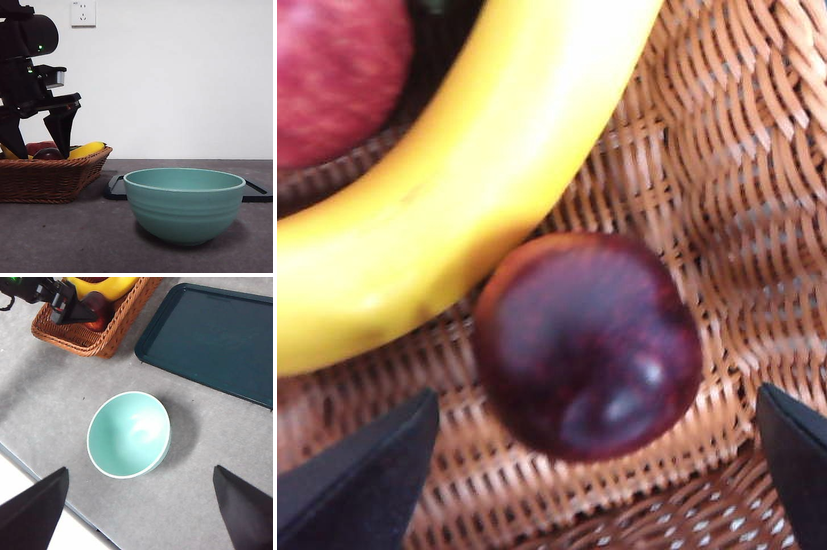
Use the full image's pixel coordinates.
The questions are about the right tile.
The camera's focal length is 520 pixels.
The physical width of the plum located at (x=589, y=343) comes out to 5.4 cm.
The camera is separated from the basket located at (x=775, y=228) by 14.8 cm.
